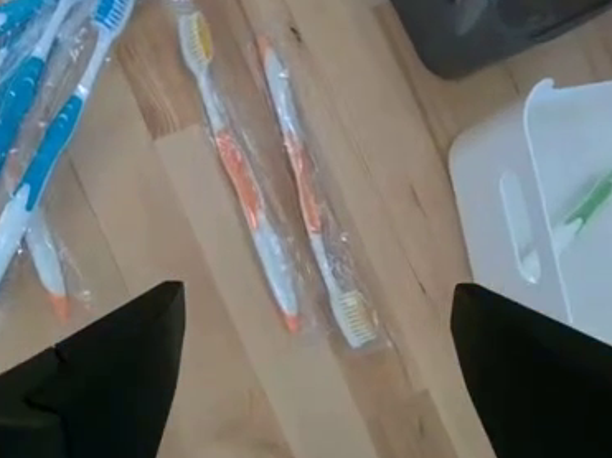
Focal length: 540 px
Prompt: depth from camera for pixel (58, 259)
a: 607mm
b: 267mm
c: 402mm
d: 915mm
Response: b

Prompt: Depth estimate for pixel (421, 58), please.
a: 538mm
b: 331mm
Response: b

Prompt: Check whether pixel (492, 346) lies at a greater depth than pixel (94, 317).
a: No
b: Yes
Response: a

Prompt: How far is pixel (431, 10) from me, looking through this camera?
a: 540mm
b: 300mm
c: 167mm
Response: b

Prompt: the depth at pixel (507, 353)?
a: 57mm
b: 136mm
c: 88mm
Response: c

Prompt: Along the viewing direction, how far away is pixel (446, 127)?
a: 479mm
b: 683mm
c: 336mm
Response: c

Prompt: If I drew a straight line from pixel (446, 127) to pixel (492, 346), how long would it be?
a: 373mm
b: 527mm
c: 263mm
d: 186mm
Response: c

